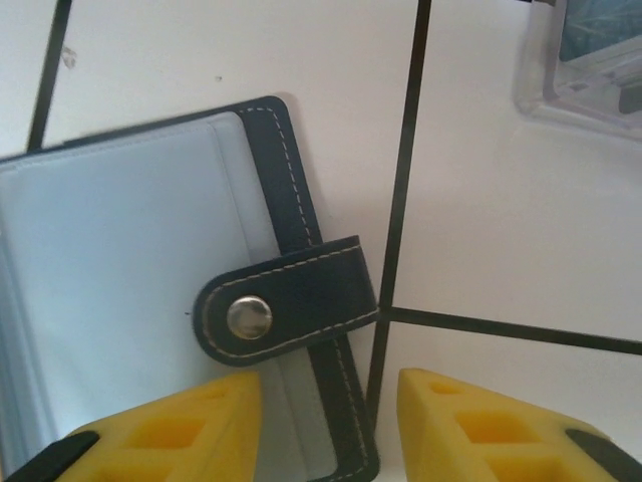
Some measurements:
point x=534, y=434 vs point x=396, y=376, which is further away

Point x=396, y=376

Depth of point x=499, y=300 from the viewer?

About 11.1 cm

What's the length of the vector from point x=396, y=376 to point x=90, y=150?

About 10.0 cm

